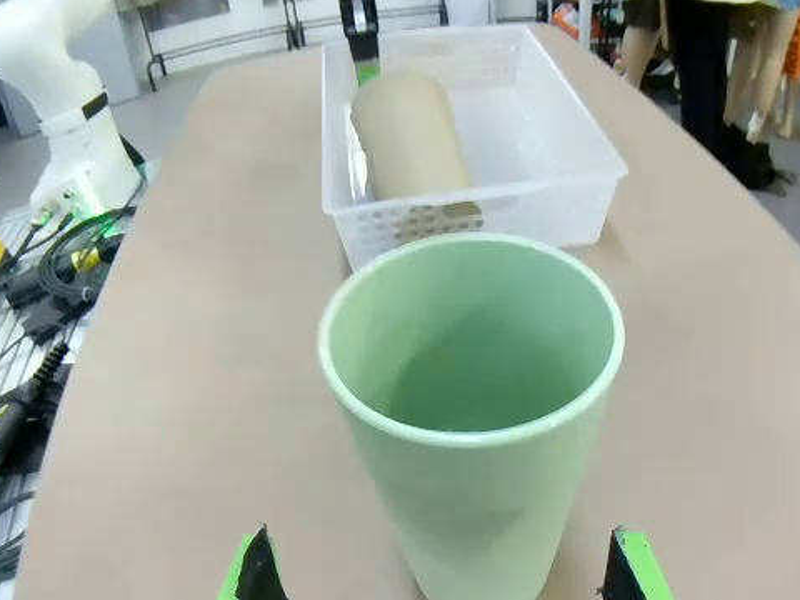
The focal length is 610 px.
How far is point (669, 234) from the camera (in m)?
0.463
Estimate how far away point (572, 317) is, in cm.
19.5
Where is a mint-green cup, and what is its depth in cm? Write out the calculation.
Position in the image: (472, 347)
Edges: (427, 240), (559, 542)
Size in pixels = √((559 − 427)² + (542 − 240)²) = 330 px
Actual size ≈ 11.6 cm
Distance = focal length × actual size ÷ size in pixels = 610 × 11.6 ÷ 330 = 21.4 cm
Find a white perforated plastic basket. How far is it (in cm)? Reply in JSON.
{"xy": [524, 120], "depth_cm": 60.5}
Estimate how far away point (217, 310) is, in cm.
42.9
